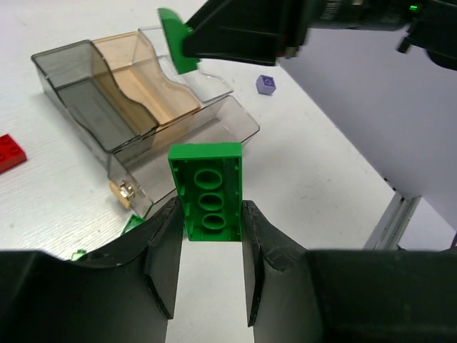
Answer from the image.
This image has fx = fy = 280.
right or left: where does the red lego seen at (13,156) have to go to get to the green lego seen at (205,169)?
Right
From the green lego seen at (205,169), which vertical direction in the image leads to the purple cube seen at (265,82)? Say up or down.
Up
Is the green lego seen at (205,169) broader than 2 centimetres? (yes/no)
Yes
Camera-relative depth: does the purple cube seen at (265,82) move closer or farther to get to the red lego seen at (13,156)?
Closer
Does moving the green lego seen at (205,169) to where the purple cube seen at (265,82) is mean moving it farther from the camera or closer to the camera?
Farther
Which horizontal direction in the frame leads the red lego seen at (13,156) to the purple cube seen at (265,82)?
Right
